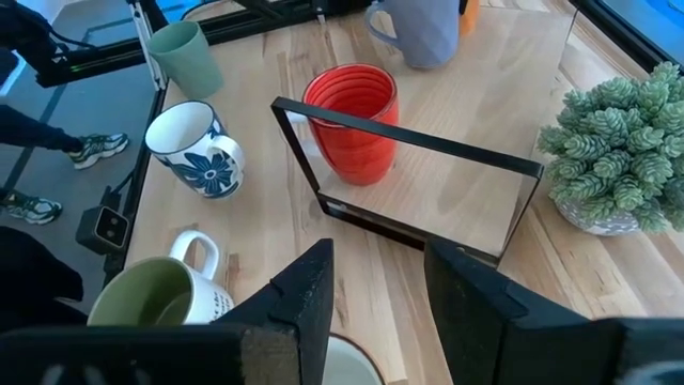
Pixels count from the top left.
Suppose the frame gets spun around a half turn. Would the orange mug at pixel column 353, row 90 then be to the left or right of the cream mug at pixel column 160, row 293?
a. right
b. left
b.
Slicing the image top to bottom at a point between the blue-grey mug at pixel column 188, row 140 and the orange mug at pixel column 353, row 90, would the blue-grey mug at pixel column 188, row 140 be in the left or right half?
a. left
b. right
a.
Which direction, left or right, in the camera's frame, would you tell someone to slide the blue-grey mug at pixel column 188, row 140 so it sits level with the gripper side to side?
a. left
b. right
b.
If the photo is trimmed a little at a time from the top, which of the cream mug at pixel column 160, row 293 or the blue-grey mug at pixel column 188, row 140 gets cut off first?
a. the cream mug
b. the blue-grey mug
b.
